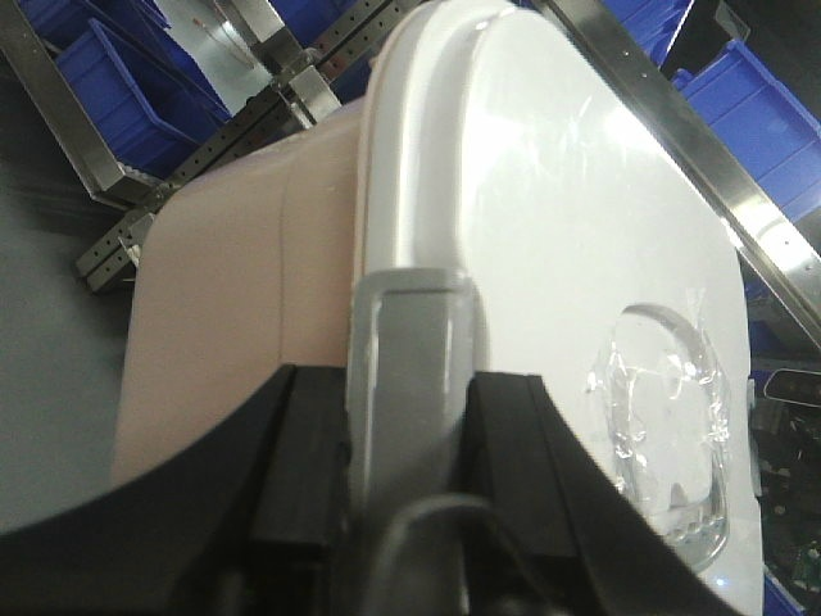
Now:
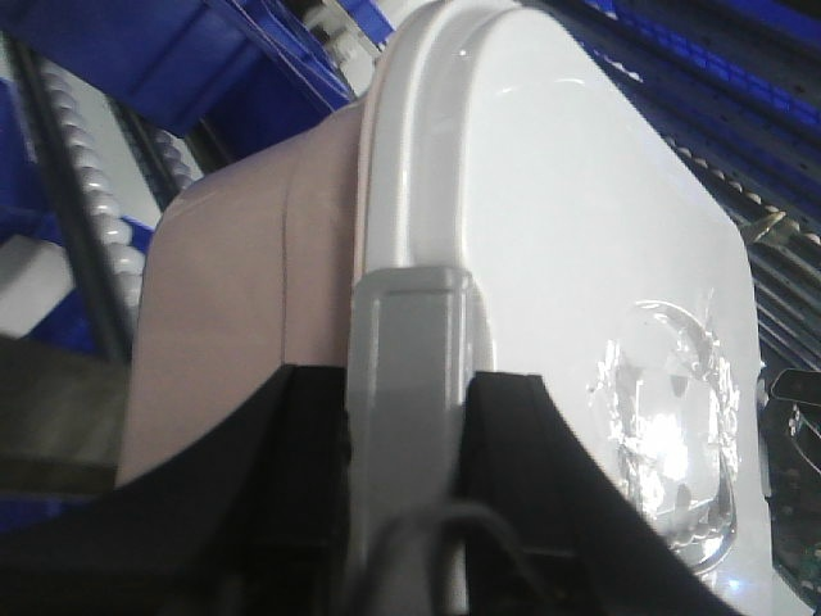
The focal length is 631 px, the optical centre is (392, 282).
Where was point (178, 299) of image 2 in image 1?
[177, 300]
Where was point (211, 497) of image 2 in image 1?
on the gripper
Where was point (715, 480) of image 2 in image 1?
[707, 480]
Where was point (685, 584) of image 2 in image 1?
on the gripper
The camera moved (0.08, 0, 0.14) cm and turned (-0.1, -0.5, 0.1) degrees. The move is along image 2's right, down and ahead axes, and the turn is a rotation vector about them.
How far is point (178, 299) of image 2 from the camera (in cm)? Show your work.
Same point in image 1: (177, 300)
Lens distortion: small
Corrected for the turn = (177, 300) rotated by (0.1, 0.5, -0.1) degrees = (183, 299)
Parallax in x = 183 - 178 = 5 px, too small to triangulate
Depth ≈ 16.3 cm
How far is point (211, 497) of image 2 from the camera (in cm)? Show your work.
Same point in image 1: it moves with the camera, so can't triangulate
Depth ≈ 7.0 cm
